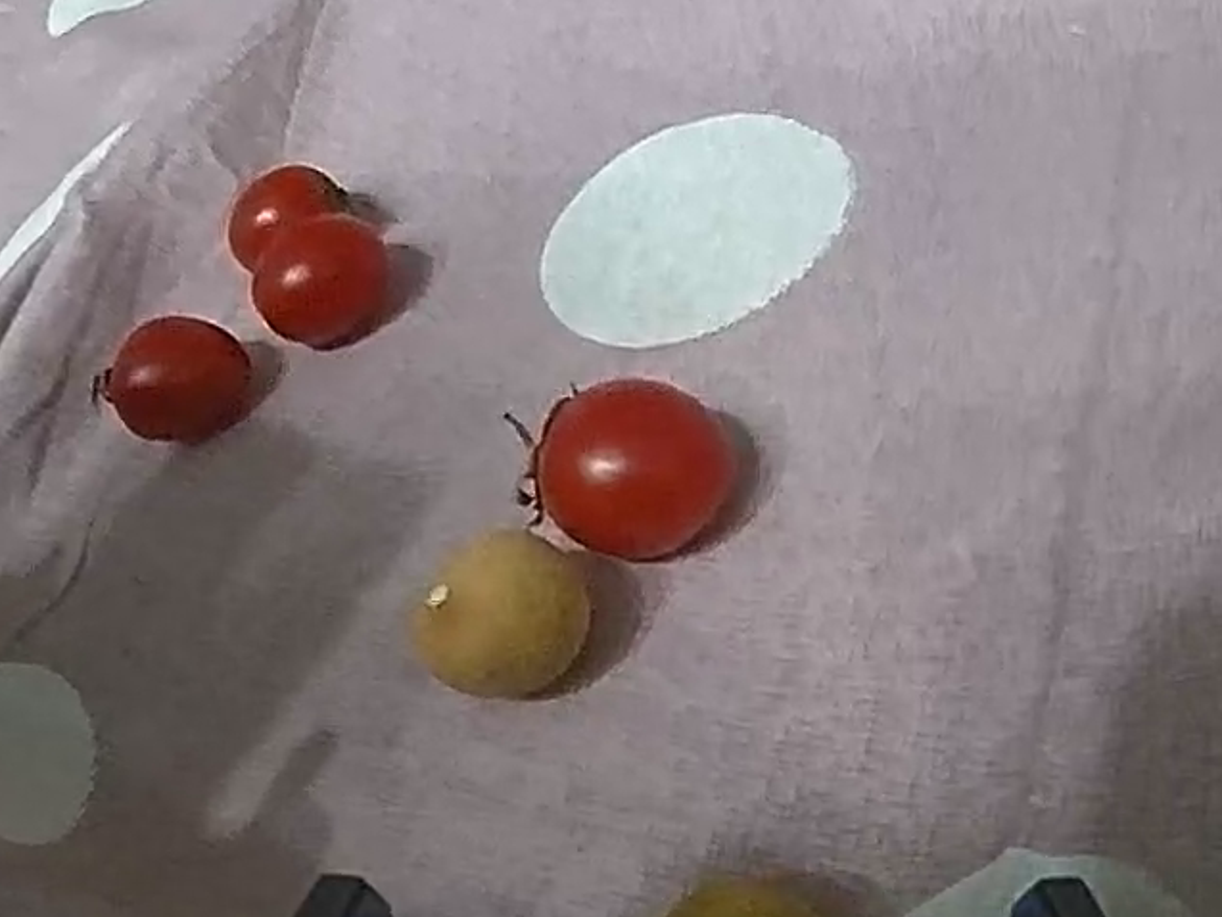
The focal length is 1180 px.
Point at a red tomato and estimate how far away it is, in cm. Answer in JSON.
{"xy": [637, 469], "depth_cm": 18.2}
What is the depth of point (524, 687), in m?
0.179
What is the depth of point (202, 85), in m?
0.274
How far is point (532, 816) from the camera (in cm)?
17.6
